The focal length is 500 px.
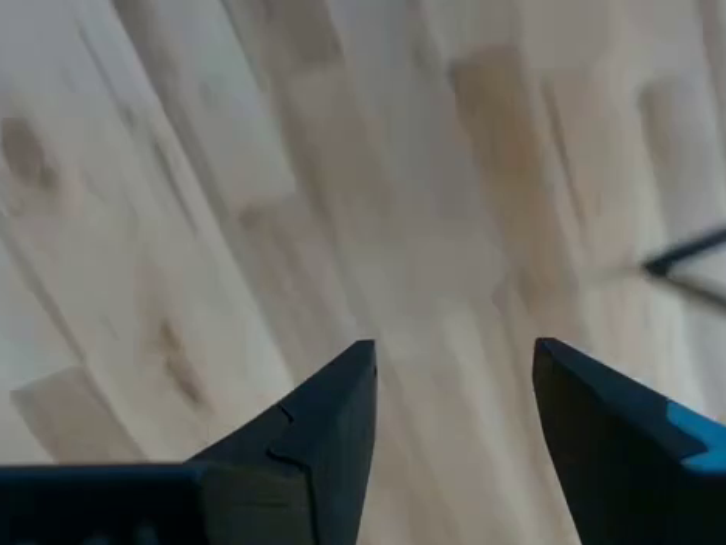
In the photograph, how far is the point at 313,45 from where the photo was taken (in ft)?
0.78

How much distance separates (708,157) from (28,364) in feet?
1.23

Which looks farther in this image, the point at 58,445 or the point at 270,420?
the point at 58,445

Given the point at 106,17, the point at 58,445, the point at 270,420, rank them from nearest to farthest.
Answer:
the point at 270,420 → the point at 106,17 → the point at 58,445

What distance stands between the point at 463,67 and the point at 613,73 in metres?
0.08

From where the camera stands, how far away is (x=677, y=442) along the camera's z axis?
5.9 cm

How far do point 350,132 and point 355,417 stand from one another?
0.626 ft

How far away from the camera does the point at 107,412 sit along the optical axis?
10.92 inches

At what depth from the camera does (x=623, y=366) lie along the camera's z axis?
0.944ft

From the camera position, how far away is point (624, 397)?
7.2 centimetres

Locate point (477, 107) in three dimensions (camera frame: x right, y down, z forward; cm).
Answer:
(5.8, -8.3, 24.7)

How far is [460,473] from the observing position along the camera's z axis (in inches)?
11.79

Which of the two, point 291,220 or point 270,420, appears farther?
point 291,220

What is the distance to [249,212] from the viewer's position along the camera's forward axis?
0.26m

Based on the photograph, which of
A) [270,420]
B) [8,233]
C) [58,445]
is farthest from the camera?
[58,445]

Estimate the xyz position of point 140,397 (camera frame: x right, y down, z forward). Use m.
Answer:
(-0.116, 0.065, 0.276)

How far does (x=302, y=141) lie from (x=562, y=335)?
17.9 cm

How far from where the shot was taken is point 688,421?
6.4cm

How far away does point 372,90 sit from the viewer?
24.4cm

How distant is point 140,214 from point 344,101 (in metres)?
0.11

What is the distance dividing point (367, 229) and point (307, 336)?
0.216 feet

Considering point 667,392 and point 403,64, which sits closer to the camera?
point 403,64

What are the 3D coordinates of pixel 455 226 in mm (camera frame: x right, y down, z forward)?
(50, -24, 262)
